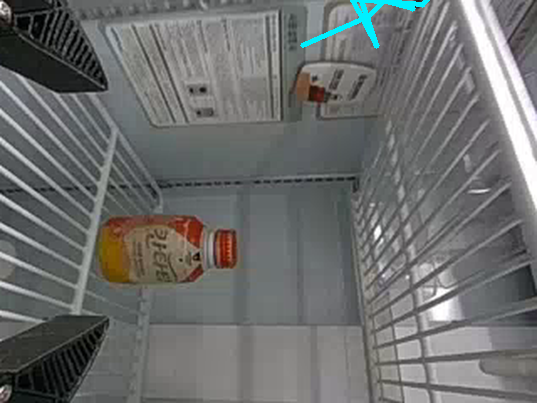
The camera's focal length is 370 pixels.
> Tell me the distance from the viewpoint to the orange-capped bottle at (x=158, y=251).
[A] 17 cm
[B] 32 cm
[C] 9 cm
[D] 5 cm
[B]
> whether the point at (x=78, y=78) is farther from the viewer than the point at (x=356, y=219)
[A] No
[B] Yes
[A]
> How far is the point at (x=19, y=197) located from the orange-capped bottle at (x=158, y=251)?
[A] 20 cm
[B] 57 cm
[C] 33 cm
[C]
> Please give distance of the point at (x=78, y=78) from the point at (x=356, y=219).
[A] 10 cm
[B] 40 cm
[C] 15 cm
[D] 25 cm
[B]
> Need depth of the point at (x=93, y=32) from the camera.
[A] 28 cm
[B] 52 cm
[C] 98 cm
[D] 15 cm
[A]
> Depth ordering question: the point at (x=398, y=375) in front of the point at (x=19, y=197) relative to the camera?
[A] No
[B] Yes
[B]
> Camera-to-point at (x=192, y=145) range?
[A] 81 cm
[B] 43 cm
[B]
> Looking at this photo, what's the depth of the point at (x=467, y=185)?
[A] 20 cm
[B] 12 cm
[A]
